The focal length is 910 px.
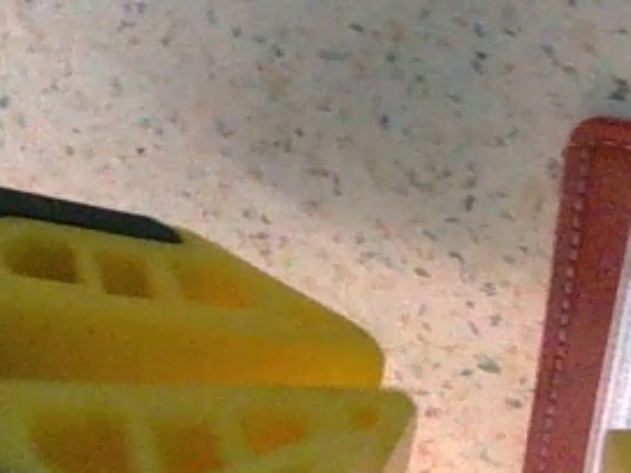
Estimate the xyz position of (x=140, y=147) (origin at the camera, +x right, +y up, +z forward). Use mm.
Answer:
(-37, 20, 204)

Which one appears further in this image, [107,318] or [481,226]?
[481,226]

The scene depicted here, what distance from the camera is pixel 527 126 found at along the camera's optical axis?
14.3cm

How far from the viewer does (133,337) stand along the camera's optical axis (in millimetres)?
123

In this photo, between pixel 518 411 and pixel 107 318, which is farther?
pixel 518 411

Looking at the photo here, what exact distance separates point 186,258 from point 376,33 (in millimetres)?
50

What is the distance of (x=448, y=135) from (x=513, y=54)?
0.065 feet

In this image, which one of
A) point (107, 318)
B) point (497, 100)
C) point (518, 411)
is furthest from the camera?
point (518, 411)

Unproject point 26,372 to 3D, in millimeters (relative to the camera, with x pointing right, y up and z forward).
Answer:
(-34, -16, 120)

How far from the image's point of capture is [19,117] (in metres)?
0.228

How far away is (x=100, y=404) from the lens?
0.105m

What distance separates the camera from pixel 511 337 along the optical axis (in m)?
0.160

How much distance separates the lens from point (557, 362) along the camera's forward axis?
148 millimetres

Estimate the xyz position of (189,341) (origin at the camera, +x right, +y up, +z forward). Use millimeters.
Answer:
(-16, -14, 127)

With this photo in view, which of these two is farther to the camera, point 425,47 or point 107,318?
point 425,47

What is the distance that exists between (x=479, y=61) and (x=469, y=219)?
0.028 m

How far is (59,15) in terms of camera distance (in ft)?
0.674

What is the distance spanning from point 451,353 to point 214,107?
0.221 ft

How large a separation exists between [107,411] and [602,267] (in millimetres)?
74

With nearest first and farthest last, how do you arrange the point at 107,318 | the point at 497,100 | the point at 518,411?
the point at 107,318 < the point at 497,100 < the point at 518,411

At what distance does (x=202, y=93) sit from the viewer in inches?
7.34

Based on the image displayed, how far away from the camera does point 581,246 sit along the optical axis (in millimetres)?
137

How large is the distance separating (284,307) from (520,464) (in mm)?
61
